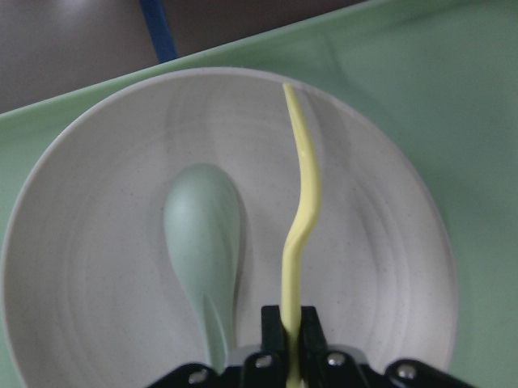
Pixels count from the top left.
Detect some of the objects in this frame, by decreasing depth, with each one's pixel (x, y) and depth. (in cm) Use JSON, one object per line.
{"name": "white bowl", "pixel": [93, 296], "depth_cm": 18.7}
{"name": "green tray", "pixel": [439, 78], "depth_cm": 17.7}
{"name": "light green spoon", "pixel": [201, 214], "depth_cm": 17.1}

